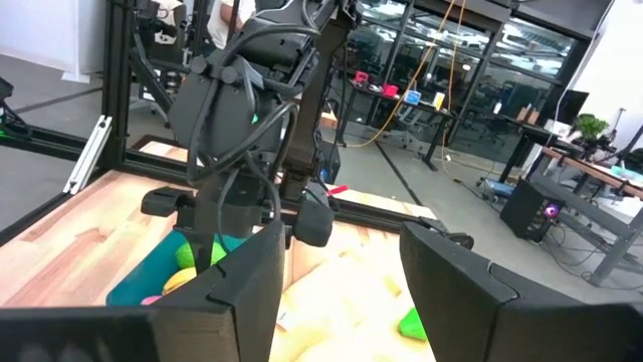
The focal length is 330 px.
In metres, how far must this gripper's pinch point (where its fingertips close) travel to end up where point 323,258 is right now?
0.478

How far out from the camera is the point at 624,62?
3.761 metres

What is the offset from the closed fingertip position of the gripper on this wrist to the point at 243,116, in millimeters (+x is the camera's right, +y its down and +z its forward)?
(-65, -64, 125)

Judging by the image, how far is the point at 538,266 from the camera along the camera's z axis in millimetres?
2702

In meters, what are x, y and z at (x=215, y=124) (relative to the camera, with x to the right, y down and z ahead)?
(-0.076, -0.040, 0.238)

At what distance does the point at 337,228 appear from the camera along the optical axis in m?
0.681

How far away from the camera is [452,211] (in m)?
3.281

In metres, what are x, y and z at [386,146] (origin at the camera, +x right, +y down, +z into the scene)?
(0.979, -0.496, 4.862)

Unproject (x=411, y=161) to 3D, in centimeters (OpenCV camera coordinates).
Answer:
(125.5, -25.3, 451.3)

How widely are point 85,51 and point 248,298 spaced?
4547mm

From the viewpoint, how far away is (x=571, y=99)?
3.406 meters

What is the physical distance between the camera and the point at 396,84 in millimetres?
4436

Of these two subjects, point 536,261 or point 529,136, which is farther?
point 529,136

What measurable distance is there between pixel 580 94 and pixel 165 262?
166.66 inches

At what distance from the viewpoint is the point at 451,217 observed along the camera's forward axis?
3138mm

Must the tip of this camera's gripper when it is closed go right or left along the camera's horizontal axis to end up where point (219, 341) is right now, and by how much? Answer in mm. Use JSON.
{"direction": "left", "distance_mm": 26}

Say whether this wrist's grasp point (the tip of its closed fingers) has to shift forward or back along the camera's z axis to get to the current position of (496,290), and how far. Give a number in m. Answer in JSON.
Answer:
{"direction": "back", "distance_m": 0.046}

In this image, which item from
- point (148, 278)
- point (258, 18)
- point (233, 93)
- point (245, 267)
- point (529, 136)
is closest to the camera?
point (245, 267)

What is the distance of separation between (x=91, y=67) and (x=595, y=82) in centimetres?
599.2

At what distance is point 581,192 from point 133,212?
4179mm

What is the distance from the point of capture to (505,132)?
4.735 meters

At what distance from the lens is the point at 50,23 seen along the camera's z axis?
3410mm

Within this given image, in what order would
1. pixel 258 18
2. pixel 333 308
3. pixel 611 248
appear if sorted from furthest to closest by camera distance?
pixel 611 248, pixel 333 308, pixel 258 18

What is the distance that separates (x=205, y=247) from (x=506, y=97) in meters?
5.198

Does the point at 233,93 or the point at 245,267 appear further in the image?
the point at 233,93

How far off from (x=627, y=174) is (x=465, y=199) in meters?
1.386

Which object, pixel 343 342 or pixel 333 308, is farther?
pixel 333 308
